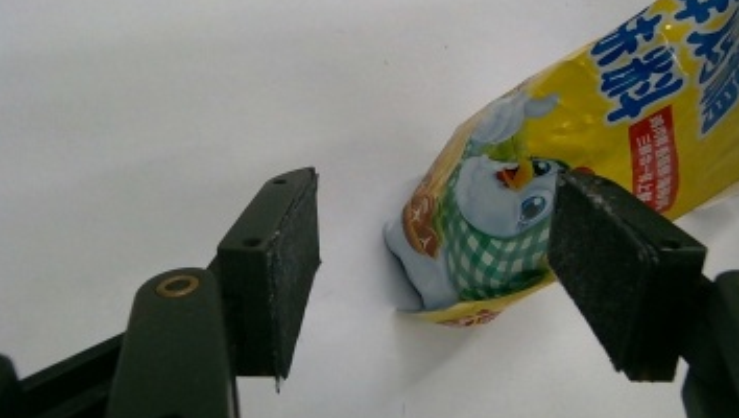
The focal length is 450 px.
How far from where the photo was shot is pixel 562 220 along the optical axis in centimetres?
9.8

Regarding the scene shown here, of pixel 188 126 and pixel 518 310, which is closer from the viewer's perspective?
pixel 188 126

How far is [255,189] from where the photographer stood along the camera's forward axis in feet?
0.65

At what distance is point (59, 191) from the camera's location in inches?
6.60

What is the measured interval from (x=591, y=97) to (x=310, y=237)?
100 millimetres

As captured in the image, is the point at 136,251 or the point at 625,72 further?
the point at 136,251

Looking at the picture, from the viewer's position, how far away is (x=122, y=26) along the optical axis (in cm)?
20.4

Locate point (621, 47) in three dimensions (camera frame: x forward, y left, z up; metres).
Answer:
(0.136, -0.079, 0.051)

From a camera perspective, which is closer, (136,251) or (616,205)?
(616,205)

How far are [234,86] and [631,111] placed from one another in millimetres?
166

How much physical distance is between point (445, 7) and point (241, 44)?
150 millimetres

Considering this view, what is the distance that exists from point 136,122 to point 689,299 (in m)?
0.20

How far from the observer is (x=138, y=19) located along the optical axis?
0.21m

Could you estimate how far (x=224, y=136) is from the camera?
0.20m

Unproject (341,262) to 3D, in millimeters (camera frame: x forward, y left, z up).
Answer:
(198, 12, -23)

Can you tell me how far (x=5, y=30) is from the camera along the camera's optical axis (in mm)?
183

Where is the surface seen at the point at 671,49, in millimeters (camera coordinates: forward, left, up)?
(124, -87, 46)

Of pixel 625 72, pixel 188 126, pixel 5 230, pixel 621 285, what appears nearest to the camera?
pixel 621 285

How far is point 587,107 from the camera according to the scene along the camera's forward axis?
0.455ft

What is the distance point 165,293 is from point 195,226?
11.7 centimetres

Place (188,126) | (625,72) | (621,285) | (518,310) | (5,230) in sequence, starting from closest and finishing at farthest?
(621,285) < (625,72) < (5,230) < (188,126) < (518,310)

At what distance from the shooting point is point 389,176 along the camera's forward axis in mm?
226

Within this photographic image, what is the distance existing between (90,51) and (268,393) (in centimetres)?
15.8
